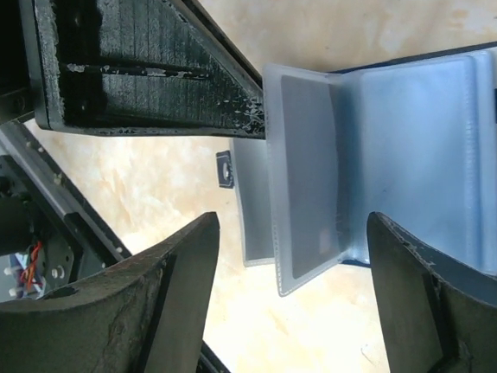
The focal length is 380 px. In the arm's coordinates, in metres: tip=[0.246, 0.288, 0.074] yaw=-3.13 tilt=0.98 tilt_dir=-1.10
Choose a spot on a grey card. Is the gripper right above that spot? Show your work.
Grey card: pixel (309, 165)
Going straight down, the gripper lands at: (314, 214)
Offset right in the picture ≈ -0.006 m
Offset up in the picture ≈ 0.021 m
Picture right, in the arm's axes = (cos(yaw), sin(yaw)) = (cos(-3.13), sin(-3.13)) = (-1.000, -0.012)
Picture up, in the arm's axes = (-sin(yaw), cos(yaw)) = (0.012, -1.000)
Move = offset right × picture right + offset up × picture up = -0.006 × (-1.000, -0.012) + 0.021 × (0.012, -1.000) = (0.006, -0.021) m
New position = tip + move = (0.246, 0.288) + (0.006, -0.021) = (0.252, 0.267) m
Length of the move = √(0.006² + (-0.021)²) = 0.022 m
Lined up (within 0.02 m)? 0.022 ≥ 0.02, so no
